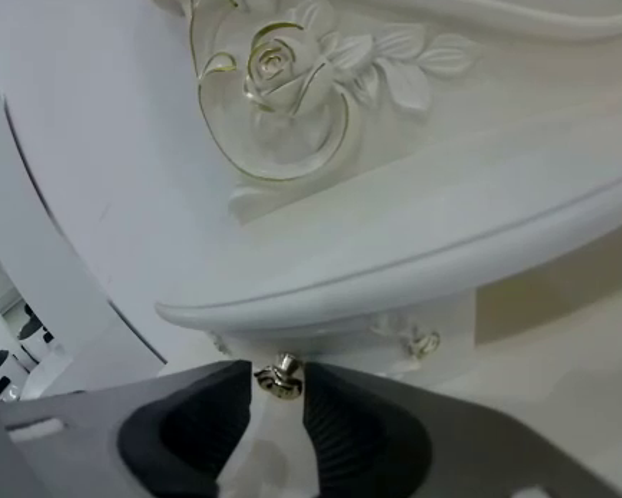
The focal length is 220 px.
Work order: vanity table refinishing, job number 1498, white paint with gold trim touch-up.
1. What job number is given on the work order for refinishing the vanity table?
1498
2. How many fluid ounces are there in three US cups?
Three US cups equal 24 US fluid ounces.
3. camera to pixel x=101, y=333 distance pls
53.4 centimeters.
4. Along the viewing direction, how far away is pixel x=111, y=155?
26.0 centimeters.
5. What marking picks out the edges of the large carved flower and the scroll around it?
Thin gold-coloured lines trace parts of the petals and the scroll.
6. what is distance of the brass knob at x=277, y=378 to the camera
9.8 centimeters.
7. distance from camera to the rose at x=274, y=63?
11.8 centimeters.
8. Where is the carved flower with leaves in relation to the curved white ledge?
Above the ledge
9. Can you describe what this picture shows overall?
A close, tilted view shows a piece of ornate white furniture with a curved ledge and carved decoration. Two dark gripper fingers reach in from the bottom of the picture, with a shiny metal knob between their tips.
